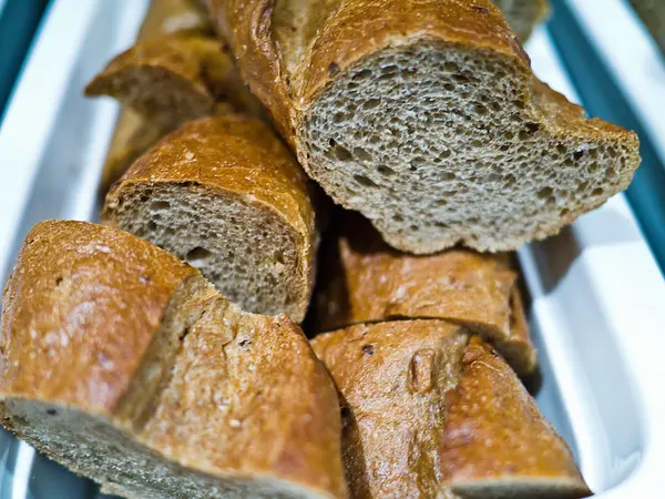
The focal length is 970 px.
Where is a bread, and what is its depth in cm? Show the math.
Position in the image: (421, 289)
Opposite edges: (324, 265), (523, 316)
Apparent size = sqrt((523 - 324)^2 + (316 - 265)^2) = 205 px
Physical size ≈ 6.3 cm
Depth = focal length * physical size / apparent size = 970 * 6.3 / 205 = 29.8 cm
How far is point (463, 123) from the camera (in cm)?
26.9
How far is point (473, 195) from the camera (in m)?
0.289
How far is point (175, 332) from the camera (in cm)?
24.9
